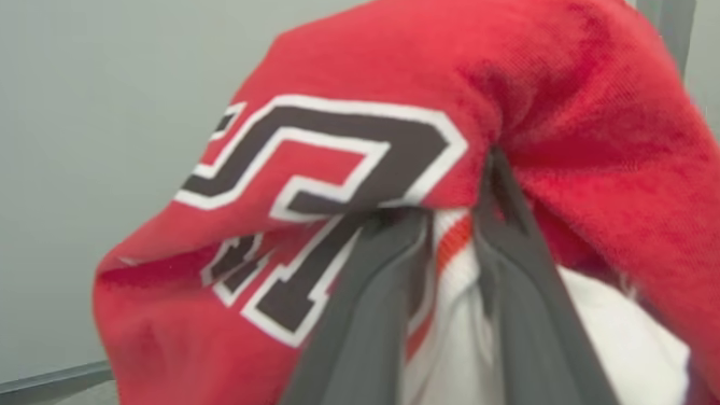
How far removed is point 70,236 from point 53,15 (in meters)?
0.271

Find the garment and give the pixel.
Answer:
(560, 72)

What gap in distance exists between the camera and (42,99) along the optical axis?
1.819ft

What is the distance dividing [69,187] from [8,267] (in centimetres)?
15.2

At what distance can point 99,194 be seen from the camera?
63.1 centimetres

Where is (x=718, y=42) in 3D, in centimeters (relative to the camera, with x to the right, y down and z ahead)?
(42.9, -18.9, 55.9)

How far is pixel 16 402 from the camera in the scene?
33.77 inches

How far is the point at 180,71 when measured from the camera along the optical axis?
54.5cm

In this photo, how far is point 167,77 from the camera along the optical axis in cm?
54.8

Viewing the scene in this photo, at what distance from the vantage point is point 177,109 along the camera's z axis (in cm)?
57.1

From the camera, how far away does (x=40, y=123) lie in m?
0.571

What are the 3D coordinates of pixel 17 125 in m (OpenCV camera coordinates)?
(-0.348, -0.080, 0.571)

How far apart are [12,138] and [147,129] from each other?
13.5cm

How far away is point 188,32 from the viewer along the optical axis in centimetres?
52.0
